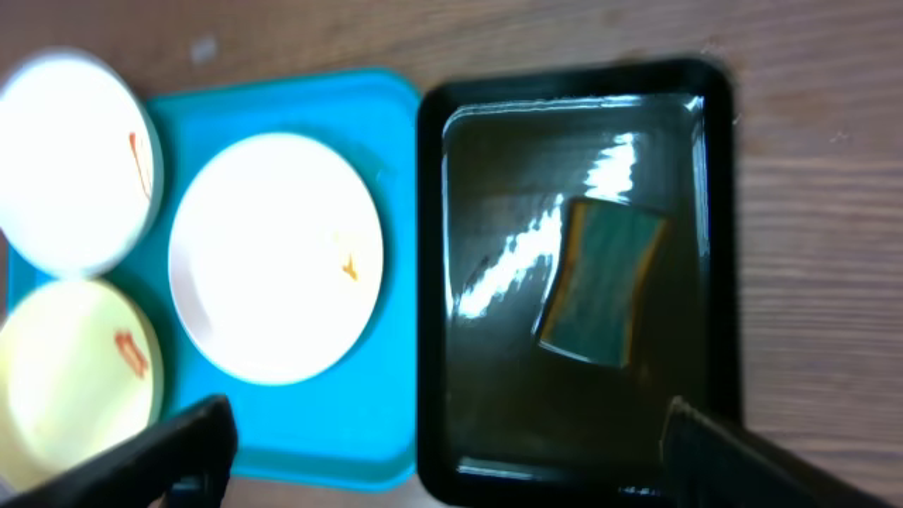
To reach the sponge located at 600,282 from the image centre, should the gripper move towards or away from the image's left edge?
away from

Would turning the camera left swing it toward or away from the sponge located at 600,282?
away from

